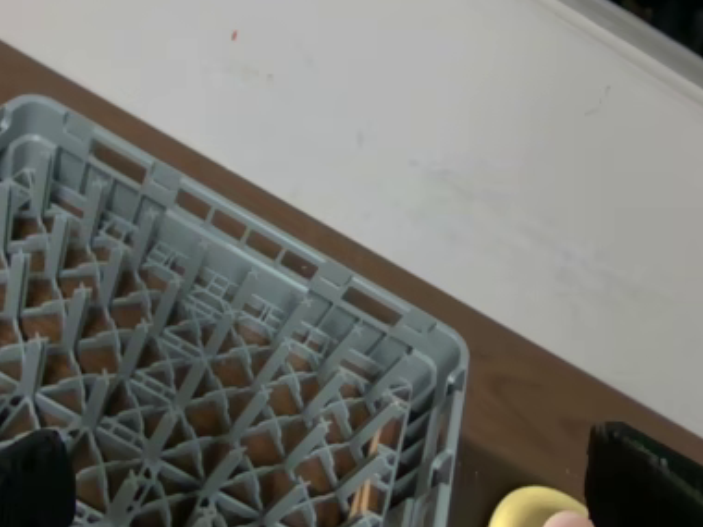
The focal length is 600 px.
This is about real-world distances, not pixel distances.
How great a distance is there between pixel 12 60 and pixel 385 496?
65.7cm

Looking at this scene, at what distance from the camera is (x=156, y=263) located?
0.594 m

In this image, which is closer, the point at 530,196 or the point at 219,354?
the point at 219,354

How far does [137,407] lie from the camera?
1.602ft

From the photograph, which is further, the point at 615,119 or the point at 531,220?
the point at 531,220

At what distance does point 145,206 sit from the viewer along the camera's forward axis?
589mm

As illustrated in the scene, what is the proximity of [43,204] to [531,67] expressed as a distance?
1.633 feet

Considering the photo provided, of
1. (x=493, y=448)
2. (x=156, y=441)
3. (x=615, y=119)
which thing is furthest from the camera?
(x=493, y=448)

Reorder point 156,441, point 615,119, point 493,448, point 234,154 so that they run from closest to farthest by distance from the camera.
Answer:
1. point 156,441
2. point 615,119
3. point 493,448
4. point 234,154

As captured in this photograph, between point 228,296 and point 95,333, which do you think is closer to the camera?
point 95,333

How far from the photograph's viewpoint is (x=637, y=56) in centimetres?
56.6

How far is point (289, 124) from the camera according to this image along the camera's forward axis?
2.271ft

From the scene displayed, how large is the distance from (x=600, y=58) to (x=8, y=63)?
0.667 metres

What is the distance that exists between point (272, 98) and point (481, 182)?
25.4 cm

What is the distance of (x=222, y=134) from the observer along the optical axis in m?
0.720

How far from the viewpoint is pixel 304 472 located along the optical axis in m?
0.525

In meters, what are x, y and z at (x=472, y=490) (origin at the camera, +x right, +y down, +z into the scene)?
(0.119, 0.225, 0.607)

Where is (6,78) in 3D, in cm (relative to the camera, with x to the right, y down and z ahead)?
(-40.9, -21.9, 68.2)

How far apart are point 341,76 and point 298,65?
0.160 feet

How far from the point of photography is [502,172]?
667mm

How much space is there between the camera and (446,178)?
2.254 feet

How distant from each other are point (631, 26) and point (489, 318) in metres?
0.378

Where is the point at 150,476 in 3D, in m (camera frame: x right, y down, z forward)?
(-0.156, 0.165, 0.462)
